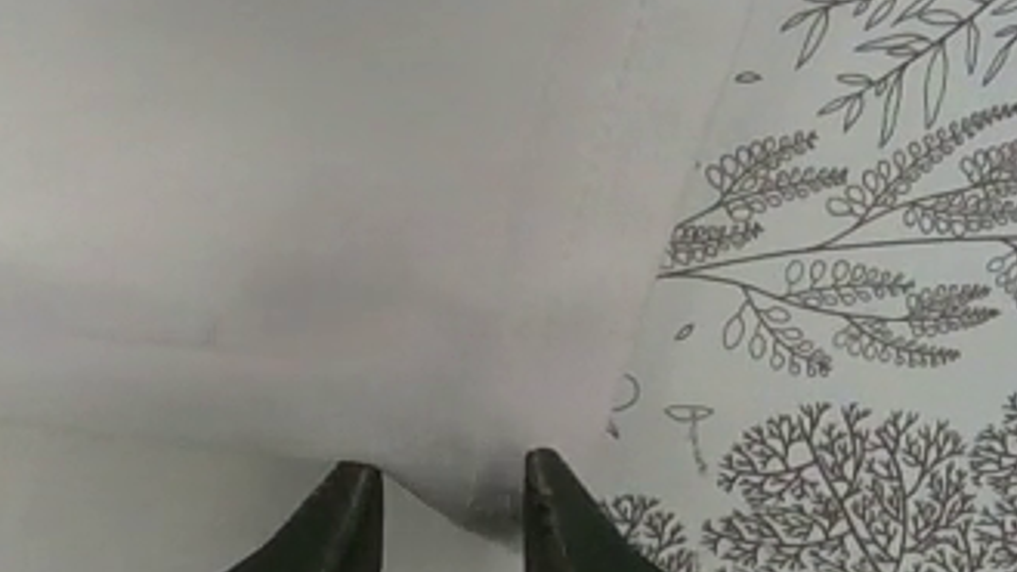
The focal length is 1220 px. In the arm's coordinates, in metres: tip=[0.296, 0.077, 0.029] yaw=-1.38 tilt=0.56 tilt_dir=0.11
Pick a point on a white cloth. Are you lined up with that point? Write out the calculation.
White cloth: at (60, 7)
Where the gripper would land: (445, 419)
Error right in the picture ≈ -0.046 m
Error up in the picture ≈ 0.055 m
Picture right, in the arm's axes = (cos(yaw), sin(yaw)) = (cos(-1.38), sin(-1.38)) = (0.190, -0.982)
Picture up, in the arm's axes = (-sin(yaw), cos(yaw)) = (0.982, 0.190)
Move = error right · picture right + error up · picture up = -0.046 · (0.190, -0.982) + 0.055 · (0.982, 0.190) = (0.045, 0.056) m
New position = tip + move = (0.296, 0.077) + (0.045, 0.056) = (0.341, 0.133) m
Distance to move = √(0.045² + 0.056²) = 0.072 m
Lined up (within 0.02 m)? 0.072 ≥ 0.02, so no
